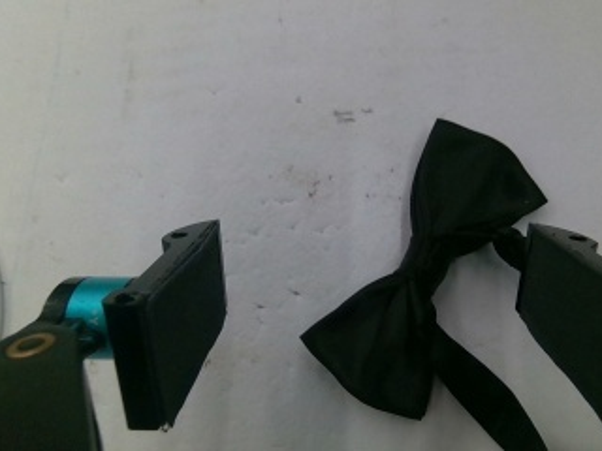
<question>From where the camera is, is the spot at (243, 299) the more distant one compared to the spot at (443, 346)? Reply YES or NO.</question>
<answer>YES.</answer>
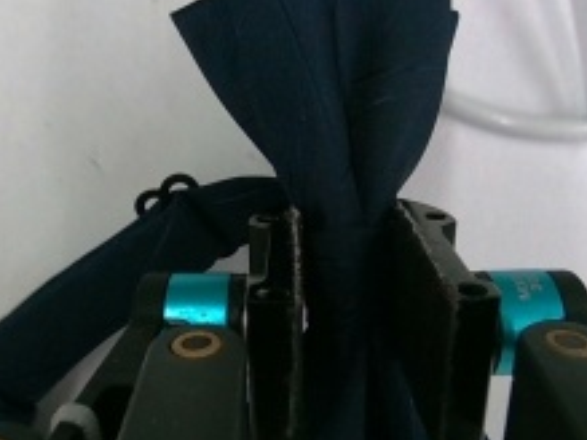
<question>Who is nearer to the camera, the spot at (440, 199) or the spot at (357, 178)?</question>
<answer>spot at (357, 178)</answer>
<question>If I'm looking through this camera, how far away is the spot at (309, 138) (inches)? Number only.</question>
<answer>3.4</answer>
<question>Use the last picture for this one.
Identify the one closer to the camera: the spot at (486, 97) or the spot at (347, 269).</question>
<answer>spot at (347, 269)</answer>
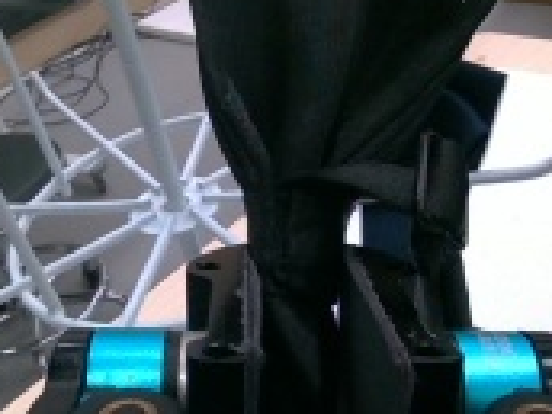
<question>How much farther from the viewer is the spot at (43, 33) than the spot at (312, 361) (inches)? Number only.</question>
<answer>101.8</answer>
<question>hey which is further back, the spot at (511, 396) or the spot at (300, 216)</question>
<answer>spot at (300, 216)</answer>
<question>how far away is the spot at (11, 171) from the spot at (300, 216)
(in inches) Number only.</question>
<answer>45.1</answer>
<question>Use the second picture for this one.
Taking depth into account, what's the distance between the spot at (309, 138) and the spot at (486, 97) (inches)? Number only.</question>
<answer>3.3</answer>
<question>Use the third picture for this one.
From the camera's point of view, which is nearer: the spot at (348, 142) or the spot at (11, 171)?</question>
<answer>spot at (348, 142)</answer>
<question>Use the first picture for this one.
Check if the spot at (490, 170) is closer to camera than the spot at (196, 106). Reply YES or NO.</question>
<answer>YES.</answer>
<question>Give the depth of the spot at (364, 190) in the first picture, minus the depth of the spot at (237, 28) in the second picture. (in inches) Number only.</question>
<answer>2.7</answer>
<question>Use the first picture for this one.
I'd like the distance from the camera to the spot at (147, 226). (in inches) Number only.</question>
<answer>6.8</answer>
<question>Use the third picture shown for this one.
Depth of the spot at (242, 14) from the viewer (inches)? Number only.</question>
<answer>3.7</answer>
